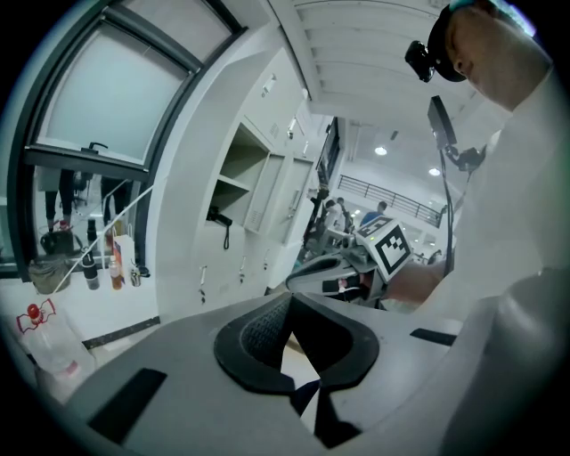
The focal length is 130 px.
| pixel (377, 139) distance to camera | 3.81m |
| pixel (389, 187) range from camera | 4.80m |
| pixel (406, 283) camera distance | 0.17m |
| measured depth of pixel (205, 115) | 0.45m |
| pixel (352, 145) vs pixel (390, 280) depth delta | 4.64m |
